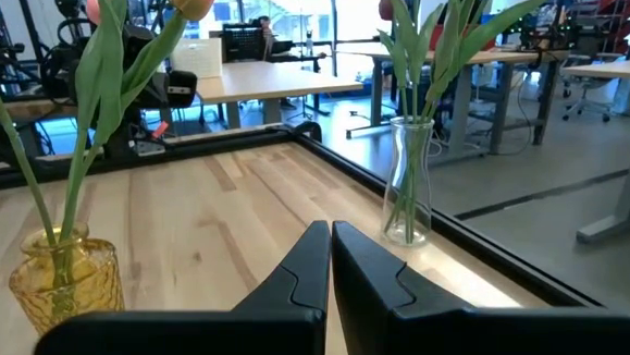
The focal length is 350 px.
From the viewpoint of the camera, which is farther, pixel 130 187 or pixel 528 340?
pixel 130 187

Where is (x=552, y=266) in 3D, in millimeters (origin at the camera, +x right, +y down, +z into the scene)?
(1127, 422, 1706)

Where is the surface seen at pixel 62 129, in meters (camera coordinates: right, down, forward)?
(-1.385, -0.265, 1.876)

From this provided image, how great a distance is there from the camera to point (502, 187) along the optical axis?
2.52 metres

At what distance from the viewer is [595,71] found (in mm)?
1644

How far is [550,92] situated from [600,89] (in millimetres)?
1737

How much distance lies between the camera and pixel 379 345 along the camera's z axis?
2.59 inches

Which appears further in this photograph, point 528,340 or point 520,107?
point 520,107

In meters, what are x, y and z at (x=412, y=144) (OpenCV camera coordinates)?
(0.105, -0.036, 0.386)

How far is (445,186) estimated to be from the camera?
2.57m

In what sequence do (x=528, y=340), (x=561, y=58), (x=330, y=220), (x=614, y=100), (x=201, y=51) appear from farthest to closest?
(x=614, y=100), (x=561, y=58), (x=201, y=51), (x=330, y=220), (x=528, y=340)

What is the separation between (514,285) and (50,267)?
15.86 inches

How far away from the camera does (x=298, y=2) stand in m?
4.51

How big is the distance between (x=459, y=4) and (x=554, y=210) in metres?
2.33

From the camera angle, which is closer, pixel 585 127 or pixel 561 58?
pixel 561 58

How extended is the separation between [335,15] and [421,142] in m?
4.65

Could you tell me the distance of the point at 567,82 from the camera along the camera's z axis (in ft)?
12.98

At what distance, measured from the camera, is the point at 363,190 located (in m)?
0.57

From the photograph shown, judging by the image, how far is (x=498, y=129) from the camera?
3.15m

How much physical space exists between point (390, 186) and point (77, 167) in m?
0.31

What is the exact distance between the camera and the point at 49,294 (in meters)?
0.25

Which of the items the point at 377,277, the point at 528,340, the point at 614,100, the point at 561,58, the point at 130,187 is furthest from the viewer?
the point at 614,100

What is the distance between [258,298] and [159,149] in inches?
29.12
